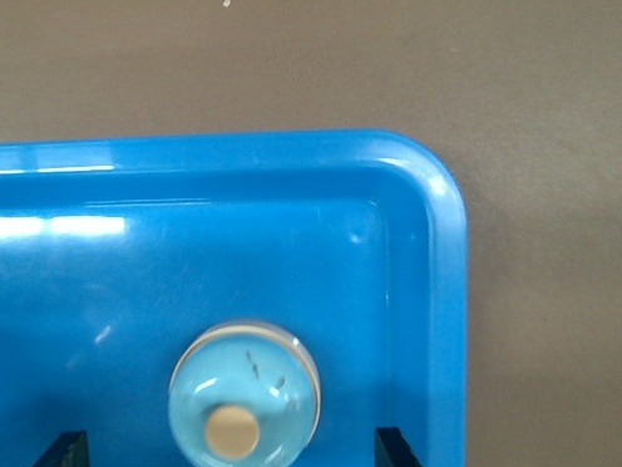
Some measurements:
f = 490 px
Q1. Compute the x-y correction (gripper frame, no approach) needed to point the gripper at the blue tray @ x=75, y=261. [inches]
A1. 2.9 left and 2.1 up

